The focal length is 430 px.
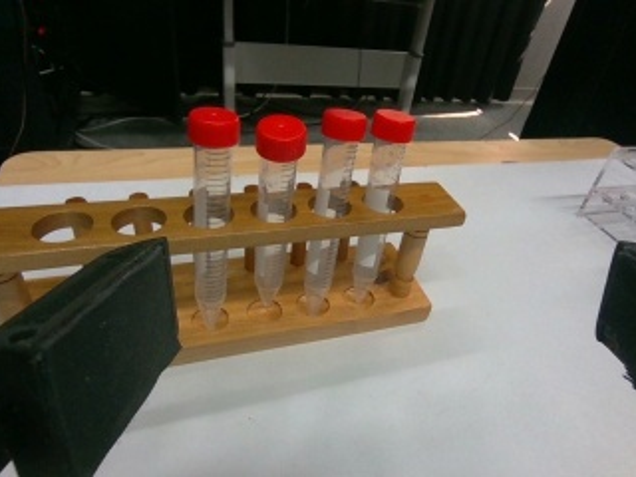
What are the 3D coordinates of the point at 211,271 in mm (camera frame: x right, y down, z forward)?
(-52, 16, 218)

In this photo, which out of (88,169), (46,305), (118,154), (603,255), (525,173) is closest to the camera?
(46,305)

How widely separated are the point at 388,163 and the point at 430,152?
346 mm

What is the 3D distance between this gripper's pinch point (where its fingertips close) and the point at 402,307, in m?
0.17

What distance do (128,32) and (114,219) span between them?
5.249 feet

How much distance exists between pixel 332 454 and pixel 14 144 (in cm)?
136.2

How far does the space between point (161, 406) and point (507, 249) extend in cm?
28.5

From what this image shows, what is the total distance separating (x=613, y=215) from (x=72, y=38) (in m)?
1.95

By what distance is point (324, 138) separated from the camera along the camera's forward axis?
20.5 centimetres

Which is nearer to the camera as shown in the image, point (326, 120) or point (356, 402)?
point (326, 120)

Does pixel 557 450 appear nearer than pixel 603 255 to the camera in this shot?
Yes

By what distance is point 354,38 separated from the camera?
6.626ft

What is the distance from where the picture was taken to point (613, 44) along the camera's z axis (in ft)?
4.00

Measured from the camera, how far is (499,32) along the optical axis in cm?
224.4

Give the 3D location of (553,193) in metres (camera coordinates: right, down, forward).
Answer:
(0.253, -0.048, 0.446)

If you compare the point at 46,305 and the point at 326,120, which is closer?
the point at 46,305

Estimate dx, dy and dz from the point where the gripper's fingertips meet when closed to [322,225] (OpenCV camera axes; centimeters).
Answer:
(-1.4, -1.4, 9.7)

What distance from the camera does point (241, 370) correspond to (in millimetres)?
239

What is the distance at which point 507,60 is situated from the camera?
94.20 inches

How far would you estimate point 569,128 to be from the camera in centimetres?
142.1

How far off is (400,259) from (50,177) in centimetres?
32.6

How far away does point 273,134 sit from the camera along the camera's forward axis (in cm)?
17.6

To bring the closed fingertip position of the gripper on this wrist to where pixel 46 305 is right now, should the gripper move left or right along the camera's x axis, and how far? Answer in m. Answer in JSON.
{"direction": "left", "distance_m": 0.056}

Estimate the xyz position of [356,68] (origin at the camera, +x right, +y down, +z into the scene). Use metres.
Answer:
(0.161, -0.697, 1.763)

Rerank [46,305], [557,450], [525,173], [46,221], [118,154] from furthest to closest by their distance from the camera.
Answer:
[525,173], [118,154], [557,450], [46,221], [46,305]

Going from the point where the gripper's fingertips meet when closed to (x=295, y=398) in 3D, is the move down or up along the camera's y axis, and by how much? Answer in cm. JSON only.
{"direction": "down", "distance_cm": 7.7}

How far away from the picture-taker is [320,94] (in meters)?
2.25
